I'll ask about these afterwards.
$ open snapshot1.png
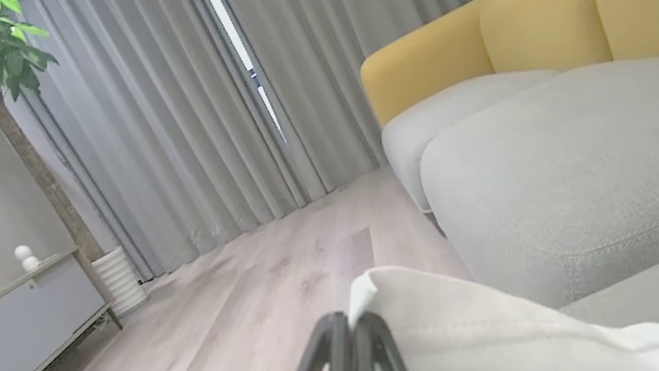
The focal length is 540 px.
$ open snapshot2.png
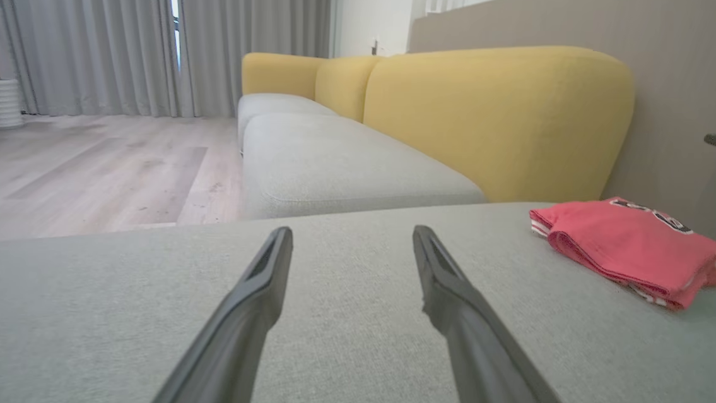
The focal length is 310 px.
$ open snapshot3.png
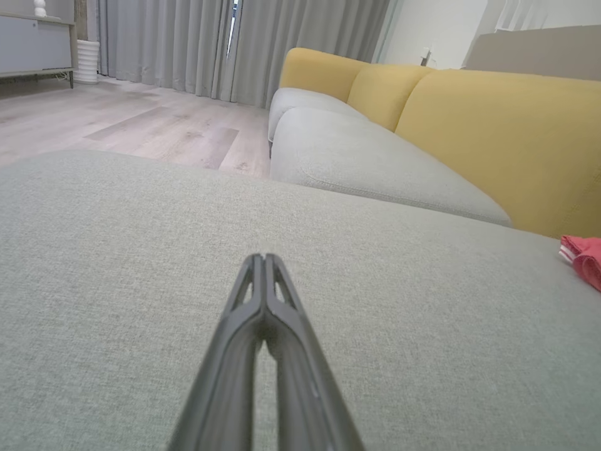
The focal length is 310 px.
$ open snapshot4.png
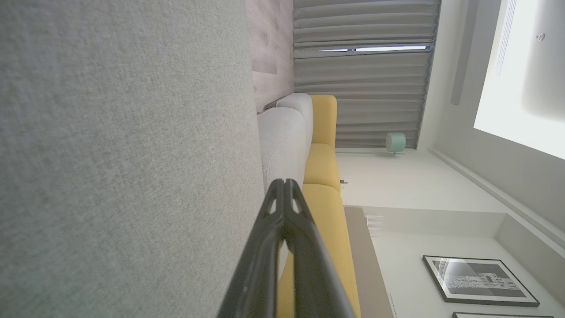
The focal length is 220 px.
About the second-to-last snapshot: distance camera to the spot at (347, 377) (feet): 0.6
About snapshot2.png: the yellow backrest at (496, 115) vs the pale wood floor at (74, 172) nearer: yellow backrest
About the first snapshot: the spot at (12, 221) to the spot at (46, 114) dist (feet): 3.3
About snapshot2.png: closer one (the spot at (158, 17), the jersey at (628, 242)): jersey at (628, 242)
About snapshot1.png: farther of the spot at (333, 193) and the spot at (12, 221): spot at (333, 193)
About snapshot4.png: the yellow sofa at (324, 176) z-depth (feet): 6.1
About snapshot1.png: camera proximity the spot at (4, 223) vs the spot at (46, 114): spot at (4, 223)
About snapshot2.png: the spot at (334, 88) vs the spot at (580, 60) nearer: spot at (580, 60)
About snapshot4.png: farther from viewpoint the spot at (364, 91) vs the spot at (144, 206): spot at (364, 91)
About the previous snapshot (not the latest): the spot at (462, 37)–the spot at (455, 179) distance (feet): 4.6
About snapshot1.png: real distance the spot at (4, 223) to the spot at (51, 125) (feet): 3.4
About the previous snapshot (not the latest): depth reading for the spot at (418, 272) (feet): 1.0
